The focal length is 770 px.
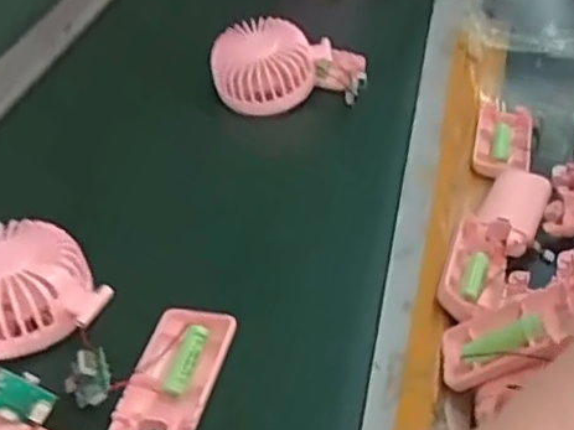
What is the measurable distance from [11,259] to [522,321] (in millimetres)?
302

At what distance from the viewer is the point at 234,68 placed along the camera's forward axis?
651mm

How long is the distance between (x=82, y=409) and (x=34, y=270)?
0.301 ft

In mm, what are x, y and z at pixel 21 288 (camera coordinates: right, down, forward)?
(-151, 43, 466)

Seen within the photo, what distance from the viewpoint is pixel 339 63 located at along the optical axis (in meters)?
0.689

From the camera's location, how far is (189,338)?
0.460 meters

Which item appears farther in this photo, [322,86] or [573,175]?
[322,86]

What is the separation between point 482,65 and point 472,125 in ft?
0.352

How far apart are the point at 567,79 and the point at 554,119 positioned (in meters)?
0.060

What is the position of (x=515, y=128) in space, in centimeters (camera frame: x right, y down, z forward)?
(18.8, -7.2, 61.5)

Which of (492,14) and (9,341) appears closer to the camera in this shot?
(9,341)

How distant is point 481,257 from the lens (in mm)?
497

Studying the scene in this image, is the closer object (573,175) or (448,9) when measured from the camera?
(573,175)

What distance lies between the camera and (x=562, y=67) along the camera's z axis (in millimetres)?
689

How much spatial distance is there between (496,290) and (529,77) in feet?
0.905

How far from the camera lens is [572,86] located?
2.199ft

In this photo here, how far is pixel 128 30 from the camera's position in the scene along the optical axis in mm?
654

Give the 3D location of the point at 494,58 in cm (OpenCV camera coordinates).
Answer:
(19.4, -14.7, 70.3)

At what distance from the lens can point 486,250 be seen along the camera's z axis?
519 mm

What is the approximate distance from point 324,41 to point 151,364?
34.5 centimetres

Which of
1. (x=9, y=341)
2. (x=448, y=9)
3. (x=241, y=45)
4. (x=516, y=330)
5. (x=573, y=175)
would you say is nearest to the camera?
(x=516, y=330)

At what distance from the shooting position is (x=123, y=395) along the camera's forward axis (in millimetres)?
435

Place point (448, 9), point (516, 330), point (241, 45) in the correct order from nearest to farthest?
point (516, 330) < point (241, 45) < point (448, 9)
